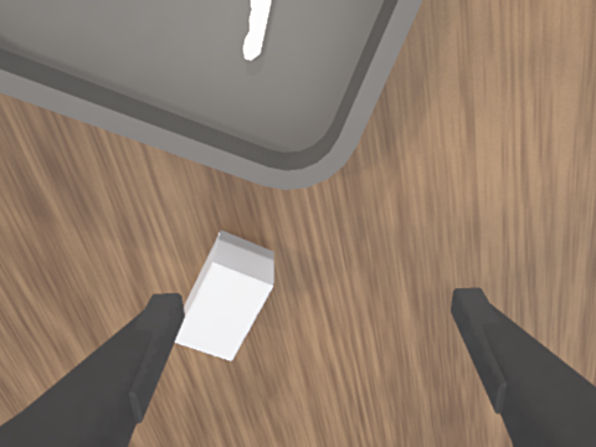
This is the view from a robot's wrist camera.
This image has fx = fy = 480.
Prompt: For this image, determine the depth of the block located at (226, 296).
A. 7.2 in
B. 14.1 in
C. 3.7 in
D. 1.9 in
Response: A

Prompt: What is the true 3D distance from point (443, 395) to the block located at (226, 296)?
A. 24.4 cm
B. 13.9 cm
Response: B

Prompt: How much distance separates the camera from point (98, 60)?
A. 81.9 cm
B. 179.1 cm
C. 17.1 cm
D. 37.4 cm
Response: C

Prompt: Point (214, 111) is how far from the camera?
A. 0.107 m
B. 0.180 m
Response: B

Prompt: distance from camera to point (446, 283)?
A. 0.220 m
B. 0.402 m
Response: A

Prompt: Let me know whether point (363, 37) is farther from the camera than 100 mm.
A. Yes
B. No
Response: A

